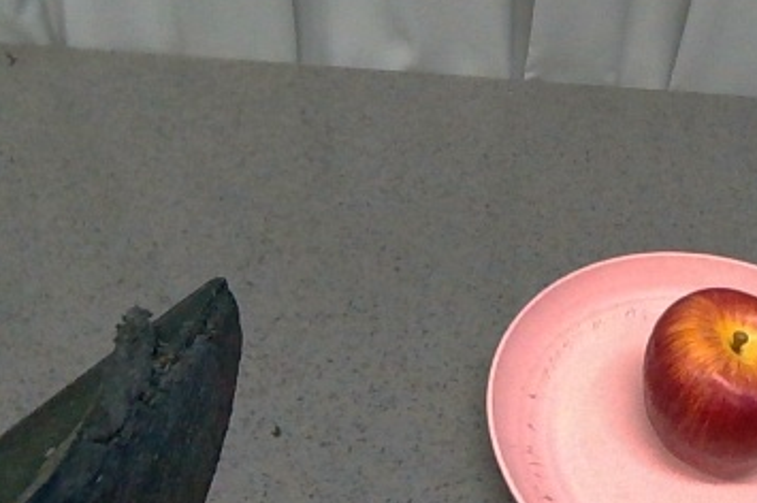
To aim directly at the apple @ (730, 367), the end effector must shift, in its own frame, down.
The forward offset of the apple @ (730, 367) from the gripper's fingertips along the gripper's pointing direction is 201 mm.
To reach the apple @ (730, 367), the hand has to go right.
